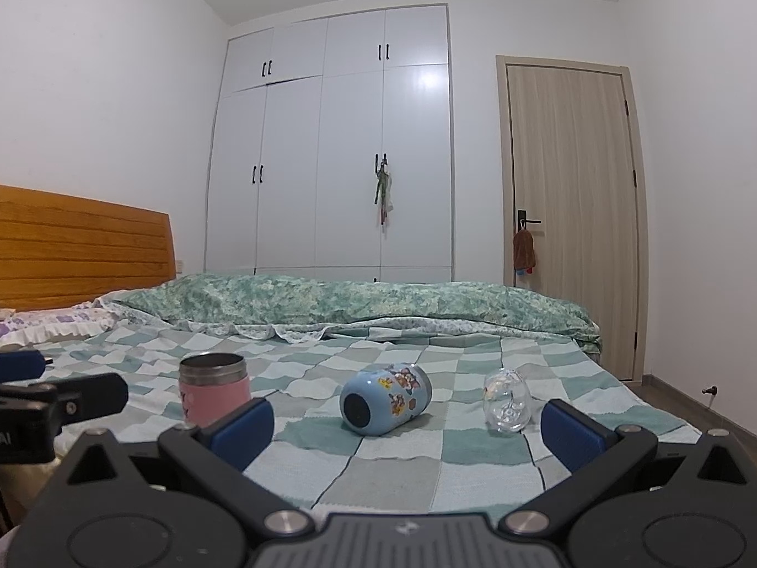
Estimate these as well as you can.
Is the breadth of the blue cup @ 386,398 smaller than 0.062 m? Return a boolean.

false

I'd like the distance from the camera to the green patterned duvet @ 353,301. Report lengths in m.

1.28 m

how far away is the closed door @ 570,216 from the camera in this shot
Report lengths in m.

2.27 m

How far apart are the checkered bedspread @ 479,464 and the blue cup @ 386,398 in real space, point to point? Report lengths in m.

0.14 m

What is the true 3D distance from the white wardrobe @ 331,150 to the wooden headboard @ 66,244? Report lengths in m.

1.67 m

